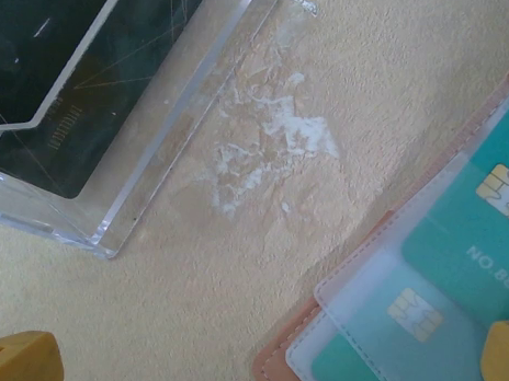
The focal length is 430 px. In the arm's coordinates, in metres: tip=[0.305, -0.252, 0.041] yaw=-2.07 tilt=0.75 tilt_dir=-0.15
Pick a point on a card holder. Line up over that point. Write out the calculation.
Card holder: at (285, 372)
Where the gripper would land: (295, 335)
Offset right in the picture ≈ -0.004 m
Offset up in the picture ≈ -0.010 m
Picture right, in the arm's axes = (cos(yaw), sin(yaw)) = (cos(-2.07), sin(-2.07)) = (-0.479, -0.878)
Picture up, in the arm's axes = (-sin(yaw), cos(yaw)) = (0.878, -0.479)
Move = offset right × picture right + offset up × picture up = -0.004 × (-0.479, -0.878) + (-0.010) × (0.878, -0.479) = (-0.007, 0.008) m
New position = tip + move = (0.305, -0.252) + (-0.007, 0.008) = (0.298, -0.244) m
Length of the move = √((-0.007)² + 0.008²) = 0.011 m
Lined up already (within 0.02 m)? 0.011 < 0.02, so yes
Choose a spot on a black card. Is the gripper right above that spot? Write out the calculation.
Black card: at (49, 49)
Where the gripper would land: (295, 335)
Offset right in the picture ≈ -0.060 m
Offset up in the picture ≈ 0.076 m
Picture right, in the arm's axes = (cos(yaw), sin(yaw)) = (cos(-2.07), sin(-2.07)) = (-0.479, -0.878)
Picture up, in the arm's axes = (-sin(yaw), cos(yaw)) = (0.878, -0.479)
Move = offset right × picture right + offset up × picture up = -0.060 × (-0.479, -0.878) + 0.076 × (0.878, -0.479) = (0.095, 0.016) m
New position = tip + move = (0.305, -0.252) + (0.095, 0.016) = (0.400, -0.236) m
Length of the move = √(0.095² + 0.016²) = 0.096 m
Lined up (within 0.02 m)? 0.096 ≥ 0.02, so no
